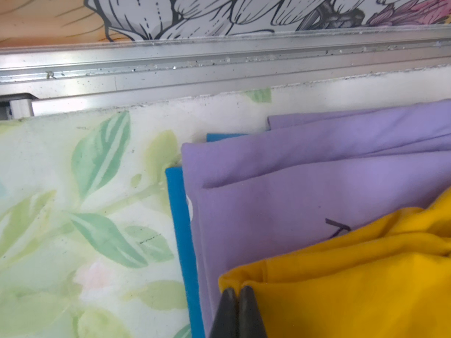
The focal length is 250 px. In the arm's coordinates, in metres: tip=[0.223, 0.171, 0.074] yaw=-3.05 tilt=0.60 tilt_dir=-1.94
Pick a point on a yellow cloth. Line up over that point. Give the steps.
Yellow cloth: at (398, 307)
Spot straight below the gripper: (221, 281)
Gap right in the picture ≈ 0.079 m
Gap up in the picture ≈ -0.011 m
Picture right, in the arm's axes = (cos(yaw), sin(yaw)) = (cos(-3.05), sin(-3.05)) = (-0.996, -0.091)
Picture up, in the arm's axes = (-sin(yaw), cos(yaw)) = (0.091, -0.996)
Move = gap right × picture right + gap up × picture up = 0.079 × (-0.996, -0.091) + (-0.011) × (0.091, -0.996) = (-0.080, 0.004) m
Target = tip + move = (0.223, 0.171) + (-0.080, 0.004) = (0.143, 0.175) m
Distance to move = √((-0.080)² + 0.004²) = 0.080 m
Already lined up (within 0.02 m)? 0.080 ≥ 0.02, so no
